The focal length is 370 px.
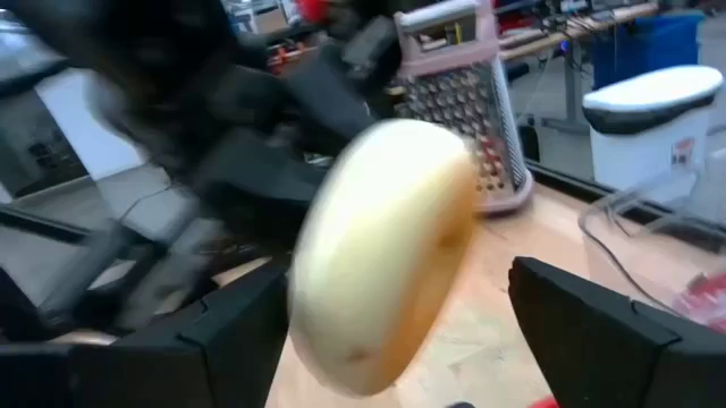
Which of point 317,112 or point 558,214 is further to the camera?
point 558,214

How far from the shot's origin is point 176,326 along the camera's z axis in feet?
0.208

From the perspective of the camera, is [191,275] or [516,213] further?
[516,213]

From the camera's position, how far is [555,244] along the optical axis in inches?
15.32

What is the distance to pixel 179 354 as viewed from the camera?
0.053 metres

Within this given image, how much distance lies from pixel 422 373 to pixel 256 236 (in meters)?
0.216

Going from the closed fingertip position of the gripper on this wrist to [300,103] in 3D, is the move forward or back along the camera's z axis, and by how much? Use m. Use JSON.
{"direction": "forward", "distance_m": 0.035}

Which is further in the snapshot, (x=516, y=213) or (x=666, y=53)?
(x=666, y=53)

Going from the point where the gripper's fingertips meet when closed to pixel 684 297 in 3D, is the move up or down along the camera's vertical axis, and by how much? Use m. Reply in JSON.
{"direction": "down", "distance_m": 0.046}

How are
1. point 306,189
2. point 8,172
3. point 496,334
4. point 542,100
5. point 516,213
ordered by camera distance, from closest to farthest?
1. point 306,189
2. point 496,334
3. point 516,213
4. point 542,100
5. point 8,172

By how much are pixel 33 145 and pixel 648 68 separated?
5.966m

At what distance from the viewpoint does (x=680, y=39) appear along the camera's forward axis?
7.985 ft

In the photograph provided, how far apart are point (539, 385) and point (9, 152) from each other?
5.678m

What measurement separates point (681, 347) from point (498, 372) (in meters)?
0.249

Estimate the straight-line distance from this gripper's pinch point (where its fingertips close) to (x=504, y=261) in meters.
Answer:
0.314

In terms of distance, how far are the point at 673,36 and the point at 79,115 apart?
222.23 inches

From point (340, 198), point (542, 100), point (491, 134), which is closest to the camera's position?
point (340, 198)

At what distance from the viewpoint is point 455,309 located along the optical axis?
1.133ft

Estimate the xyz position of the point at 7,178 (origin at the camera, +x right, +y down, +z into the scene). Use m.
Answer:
(-4.010, -0.308, 4.077)

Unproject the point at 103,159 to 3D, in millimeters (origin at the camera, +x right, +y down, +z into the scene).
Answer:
(-3167, -568, 4412)

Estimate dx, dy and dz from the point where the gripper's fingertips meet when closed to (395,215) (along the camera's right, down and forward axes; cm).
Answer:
(-0.3, -1.6, -1.8)

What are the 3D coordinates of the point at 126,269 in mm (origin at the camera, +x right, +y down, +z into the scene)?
(-89, 24, 136)

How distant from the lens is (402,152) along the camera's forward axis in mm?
100

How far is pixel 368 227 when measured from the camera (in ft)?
0.297

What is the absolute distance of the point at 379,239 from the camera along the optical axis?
3.54 inches

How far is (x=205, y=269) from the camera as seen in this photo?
0.157 m

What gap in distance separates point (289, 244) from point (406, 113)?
349 millimetres
